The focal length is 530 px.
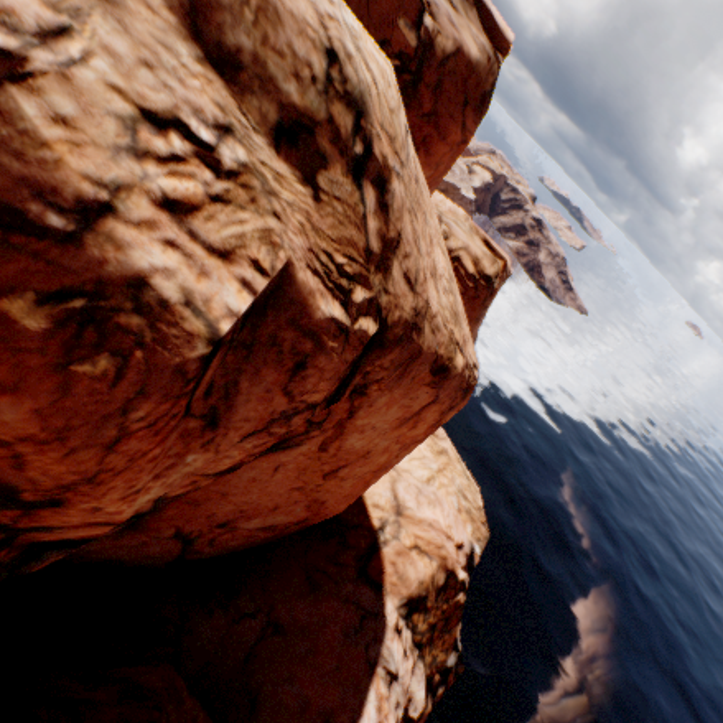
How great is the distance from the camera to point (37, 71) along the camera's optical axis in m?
4.77

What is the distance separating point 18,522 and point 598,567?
213 ft

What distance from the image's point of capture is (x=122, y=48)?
18.6 feet

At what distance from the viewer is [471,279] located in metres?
33.9

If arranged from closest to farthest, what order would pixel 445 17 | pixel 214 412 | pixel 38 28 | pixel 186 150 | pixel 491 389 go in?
pixel 38 28 < pixel 186 150 < pixel 214 412 < pixel 445 17 < pixel 491 389

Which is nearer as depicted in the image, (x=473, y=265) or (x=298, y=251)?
(x=298, y=251)

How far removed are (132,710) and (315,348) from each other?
800cm

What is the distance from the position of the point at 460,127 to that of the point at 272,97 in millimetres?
10935

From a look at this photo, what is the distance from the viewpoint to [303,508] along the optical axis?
14555 mm

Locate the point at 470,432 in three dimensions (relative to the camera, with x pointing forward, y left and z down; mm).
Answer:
(60024, -12592, 8289)

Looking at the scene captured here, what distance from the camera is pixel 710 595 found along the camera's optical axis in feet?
245

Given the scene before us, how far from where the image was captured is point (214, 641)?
1420cm

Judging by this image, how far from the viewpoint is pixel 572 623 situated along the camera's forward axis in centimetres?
4854

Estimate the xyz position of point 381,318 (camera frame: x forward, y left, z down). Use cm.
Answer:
(974, -38, -76)

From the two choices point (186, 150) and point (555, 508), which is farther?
point (555, 508)

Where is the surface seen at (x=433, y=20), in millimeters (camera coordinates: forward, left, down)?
(14805, -1983, -9153)

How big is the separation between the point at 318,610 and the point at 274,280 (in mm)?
12662

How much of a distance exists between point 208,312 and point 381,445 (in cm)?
903

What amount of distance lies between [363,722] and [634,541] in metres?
68.2

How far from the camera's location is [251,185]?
6785 millimetres

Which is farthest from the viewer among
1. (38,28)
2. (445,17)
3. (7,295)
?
(445,17)

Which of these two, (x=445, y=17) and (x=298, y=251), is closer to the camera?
(x=298, y=251)

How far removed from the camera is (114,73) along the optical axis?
546 cm
